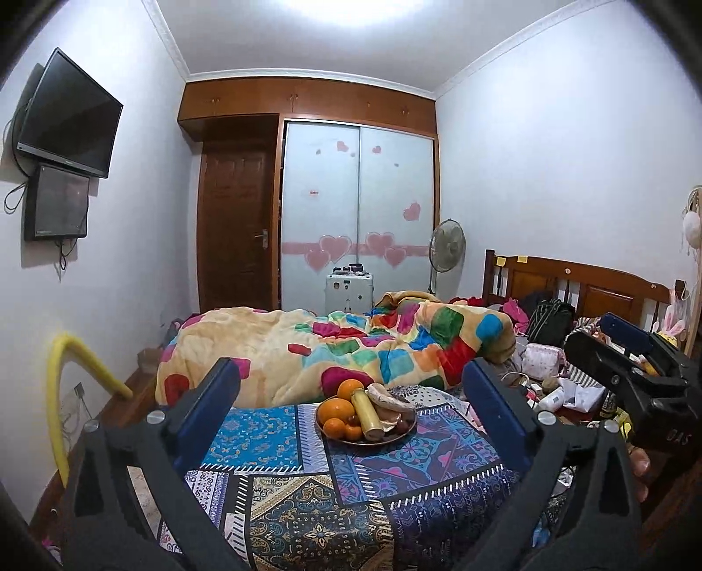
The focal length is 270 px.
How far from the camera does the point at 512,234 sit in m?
1.59

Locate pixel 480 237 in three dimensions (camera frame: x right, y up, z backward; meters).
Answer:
(1.011, 0.358, -1.940)

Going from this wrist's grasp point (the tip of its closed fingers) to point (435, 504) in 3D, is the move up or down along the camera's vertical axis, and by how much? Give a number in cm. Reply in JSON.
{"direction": "down", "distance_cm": 26.3}

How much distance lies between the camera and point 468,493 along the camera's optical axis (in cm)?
27.1

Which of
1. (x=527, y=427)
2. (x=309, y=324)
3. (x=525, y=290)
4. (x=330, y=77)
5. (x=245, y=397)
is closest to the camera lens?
(x=527, y=427)

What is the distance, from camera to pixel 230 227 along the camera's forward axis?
8.694ft

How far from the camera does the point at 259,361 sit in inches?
30.44

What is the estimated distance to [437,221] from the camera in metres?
2.52

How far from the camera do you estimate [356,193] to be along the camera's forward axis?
2327 mm

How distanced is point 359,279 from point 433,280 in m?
0.69

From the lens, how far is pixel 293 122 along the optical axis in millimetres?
2100

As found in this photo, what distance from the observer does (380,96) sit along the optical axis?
2.19 m

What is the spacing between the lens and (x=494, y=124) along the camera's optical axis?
5.184ft

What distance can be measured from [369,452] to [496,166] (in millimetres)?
2008

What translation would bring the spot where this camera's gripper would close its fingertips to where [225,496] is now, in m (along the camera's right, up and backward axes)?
(-0.176, -0.264, -0.126)

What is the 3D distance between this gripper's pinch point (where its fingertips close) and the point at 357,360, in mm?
754

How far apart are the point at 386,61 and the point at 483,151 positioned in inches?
46.56

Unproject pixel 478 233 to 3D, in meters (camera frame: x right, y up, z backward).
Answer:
(1.004, 0.397, -1.961)

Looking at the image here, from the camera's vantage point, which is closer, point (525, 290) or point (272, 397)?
point (272, 397)

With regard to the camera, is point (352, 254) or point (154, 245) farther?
point (352, 254)

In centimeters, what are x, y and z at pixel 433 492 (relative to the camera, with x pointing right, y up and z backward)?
(11.5, -29.5, -28.3)

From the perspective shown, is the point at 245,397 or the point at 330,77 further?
the point at 330,77

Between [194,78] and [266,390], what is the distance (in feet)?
9.16

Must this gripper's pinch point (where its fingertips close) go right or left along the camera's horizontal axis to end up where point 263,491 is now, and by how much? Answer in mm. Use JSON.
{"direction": "left", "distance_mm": 126}

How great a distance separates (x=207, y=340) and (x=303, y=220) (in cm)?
163.1

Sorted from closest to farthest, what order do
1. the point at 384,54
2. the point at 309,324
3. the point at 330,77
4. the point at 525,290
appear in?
the point at 309,324 → the point at 525,290 → the point at 384,54 → the point at 330,77

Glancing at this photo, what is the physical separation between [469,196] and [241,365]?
82.23 inches
